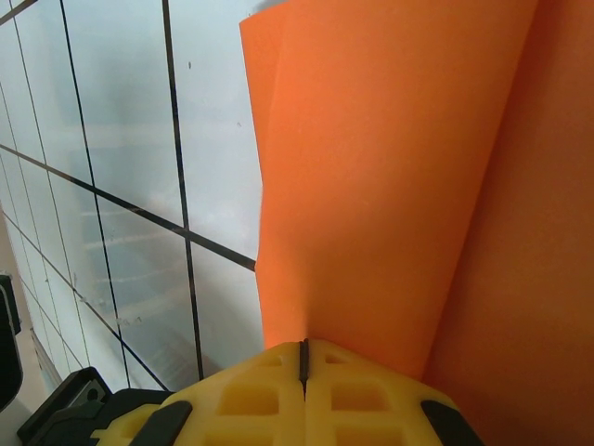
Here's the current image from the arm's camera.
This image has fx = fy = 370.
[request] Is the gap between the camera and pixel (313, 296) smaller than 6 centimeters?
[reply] no
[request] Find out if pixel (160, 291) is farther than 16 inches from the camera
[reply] no
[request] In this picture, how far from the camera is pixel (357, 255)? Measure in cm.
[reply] 7.5 centimeters
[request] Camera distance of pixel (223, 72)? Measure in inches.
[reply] 4.0 inches
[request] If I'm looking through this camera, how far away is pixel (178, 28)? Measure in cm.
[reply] 11.2 centimeters
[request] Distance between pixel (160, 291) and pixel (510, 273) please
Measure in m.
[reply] 0.150 meters
